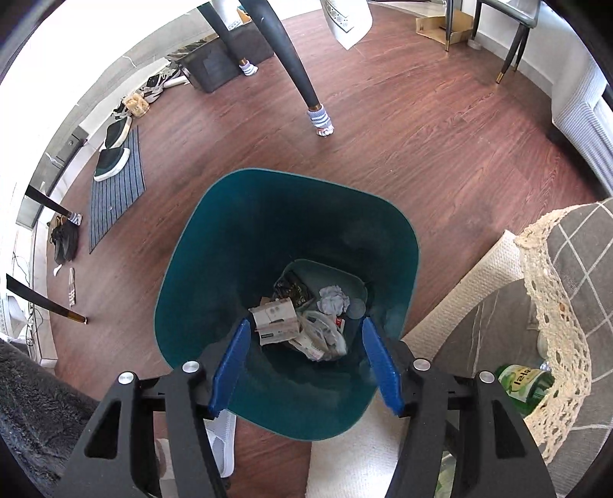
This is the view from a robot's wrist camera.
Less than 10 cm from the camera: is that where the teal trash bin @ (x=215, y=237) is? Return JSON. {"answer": false}
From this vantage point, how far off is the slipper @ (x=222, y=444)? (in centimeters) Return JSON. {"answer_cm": 36}
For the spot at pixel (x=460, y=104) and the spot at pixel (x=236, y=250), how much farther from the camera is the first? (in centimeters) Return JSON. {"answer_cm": 21}
